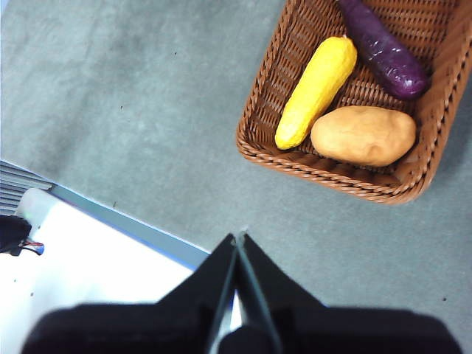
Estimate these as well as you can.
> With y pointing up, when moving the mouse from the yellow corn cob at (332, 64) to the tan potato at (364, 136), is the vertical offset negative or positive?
Negative
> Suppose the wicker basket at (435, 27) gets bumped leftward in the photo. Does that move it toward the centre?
Yes
